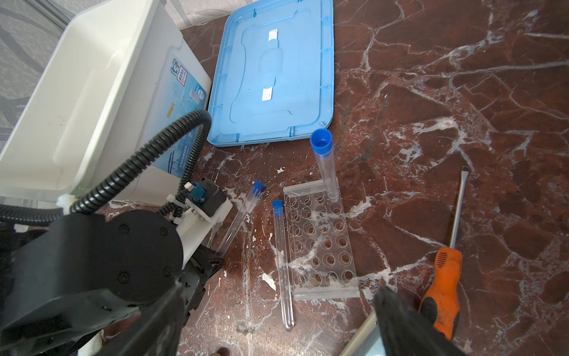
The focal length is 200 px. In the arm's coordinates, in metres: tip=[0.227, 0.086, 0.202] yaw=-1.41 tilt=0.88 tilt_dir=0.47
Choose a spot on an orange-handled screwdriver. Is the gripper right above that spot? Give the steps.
Orange-handled screwdriver: at (439, 308)
Spot straight below the gripper: (326, 270)
Error right in the image ≈ 0.111 m
Error up in the image ≈ -0.031 m
Image right, in the arm's axes = (cos(yaw), sin(yaw)) = (cos(-1.41), sin(-1.41)) = (0.160, -0.987)
Image up, in the arm's axes = (-sin(yaw), cos(yaw)) = (0.987, 0.160)
Move = error right × image right + error up × image up = 0.111 × (0.160, -0.987) + (-0.031) × (0.987, 0.160) = (-0.013, -0.115) m
New position = tip + move = (0.227, 0.086) + (-0.013, -0.115) = (0.214, -0.029) m
Length of the move = √((-0.013)² + (-0.115)²) = 0.116 m
Lined up (within 0.02 m)? 0.116 ≥ 0.02, so no
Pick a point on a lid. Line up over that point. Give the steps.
Lid: at (271, 101)
Spot straight below the gripper: (326, 270)
Error right in the image ≈ -0.074 m
Error up in the image ≈ 0.271 m
Image right, in the arm's axes = (cos(yaw), sin(yaw)) = (cos(-1.41), sin(-1.41)) = (0.160, -0.987)
Image up, in the arm's axes = (-sin(yaw), cos(yaw)) = (0.987, 0.160)
Move = error right × image right + error up × image up = -0.074 × (0.160, -0.987) + 0.271 × (0.987, 0.160) = (0.256, 0.116) m
New position = tip + move = (0.227, 0.086) + (0.256, 0.116) = (0.483, 0.202) m
Length of the move = √(0.256² + 0.116²) = 0.281 m
Lined up already (within 0.02 m)? 0.281 ≥ 0.02, so no
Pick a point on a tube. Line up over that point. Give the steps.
Tube: at (285, 292)
Spot straight below the gripper: (326, 270)
Error right in the image ≈ -0.058 m
Error up in the image ≈ -0.027 m
Image right, in the arm's axes = (cos(yaw), sin(yaw)) = (cos(-1.41), sin(-1.41)) = (0.160, -0.987)
Image up, in the arm's axes = (-sin(yaw), cos(yaw)) = (0.987, 0.160)
Move = error right × image right + error up × image up = -0.058 × (0.160, -0.987) + (-0.027) × (0.987, 0.160) = (-0.036, 0.053) m
New position = tip + move = (0.227, 0.086) + (-0.036, 0.053) = (0.191, 0.139) m
Length of the move = √((-0.036)² + 0.053²) = 0.064 m
Lined up already (within 0.02 m)? 0.064 ≥ 0.02, so no
